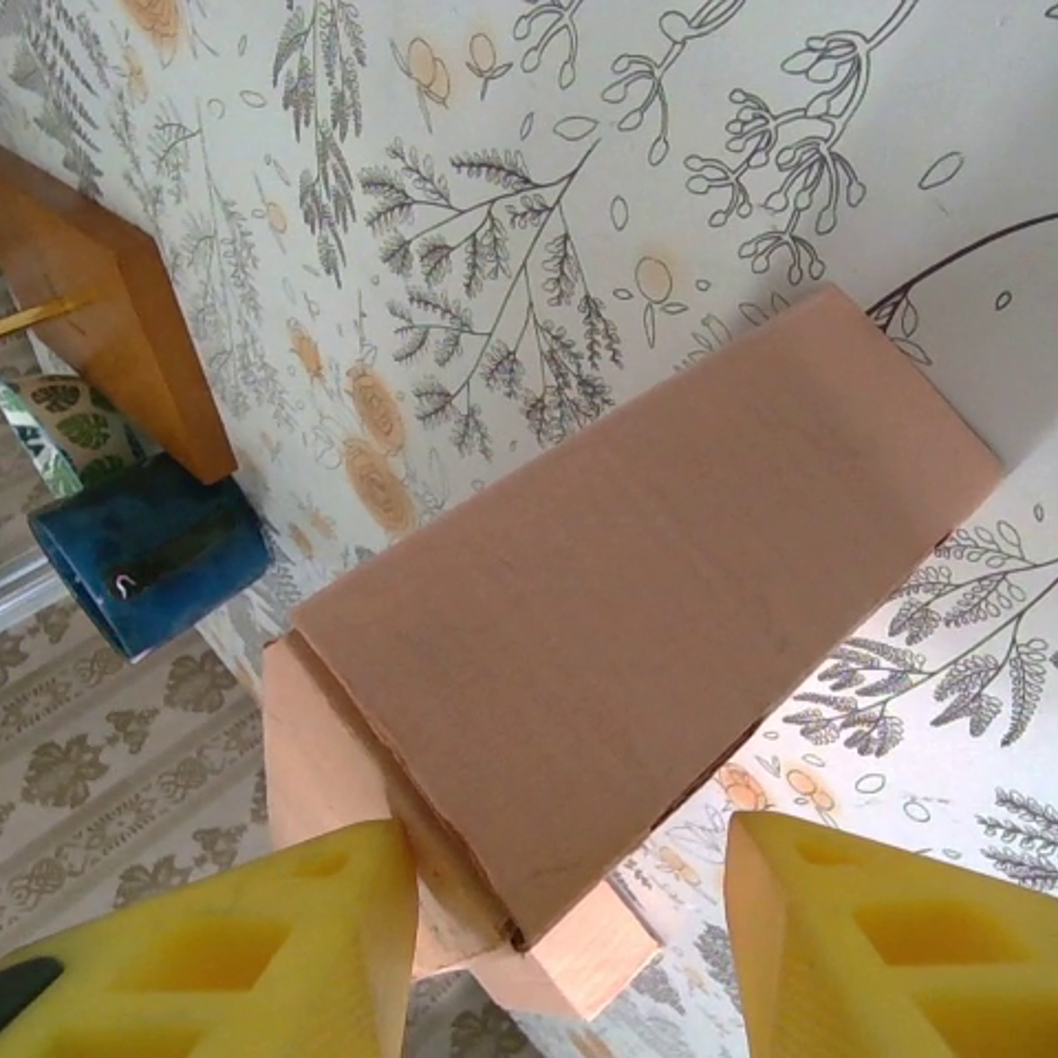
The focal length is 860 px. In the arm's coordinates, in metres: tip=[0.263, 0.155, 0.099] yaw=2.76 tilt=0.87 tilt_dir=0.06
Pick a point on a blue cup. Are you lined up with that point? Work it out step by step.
Blue cup: at (153, 549)
Where the gripper would land, going straight down: (575, 856)
Offset right in the picture ≈ -0.307 m
Offset up in the picture ≈ -0.193 m, after correcting for the viewing angle (in raw pixels, the point is above the landing spot)
Picture right, in the arm's axes = (cos(yaw), sin(yaw)) = (cos(2.76), sin(2.76)) = (-0.928, 0.372)
Picture up, in the arm's axes = (-sin(yaw), cos(yaw)) = (-0.372, -0.928)
Move = offset right · picture right + offset up · picture up = -0.307 · (-0.928, 0.372) + (-0.193) · (-0.372, -0.928) = (0.357, 0.065) m
Target = tip + move = (0.263, 0.155) + (0.357, 0.065) = (0.620, 0.220) m
Distance to move = √(0.357² + 0.065²) = 0.363 m
Lined up (within 0.02 m)? 0.363 ≥ 0.02, so no
